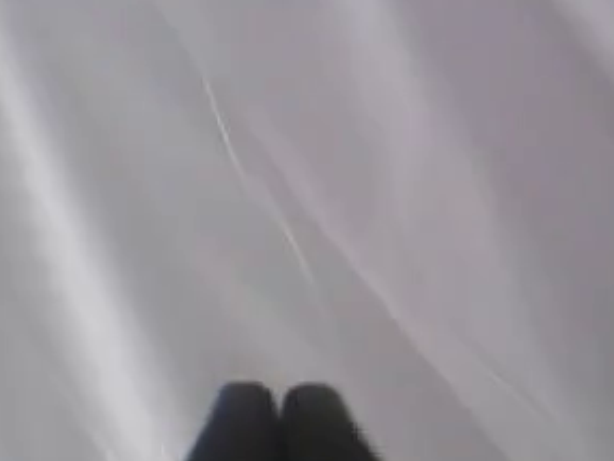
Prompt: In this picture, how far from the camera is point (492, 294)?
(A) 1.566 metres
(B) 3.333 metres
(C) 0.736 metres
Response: (C) 0.736 metres

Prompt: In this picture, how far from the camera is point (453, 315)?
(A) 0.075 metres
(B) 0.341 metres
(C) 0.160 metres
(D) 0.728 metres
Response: (D) 0.728 metres

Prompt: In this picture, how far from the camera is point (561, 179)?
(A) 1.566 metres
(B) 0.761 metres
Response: (B) 0.761 metres

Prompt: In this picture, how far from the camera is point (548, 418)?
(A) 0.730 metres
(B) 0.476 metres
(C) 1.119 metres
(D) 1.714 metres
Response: (A) 0.730 metres

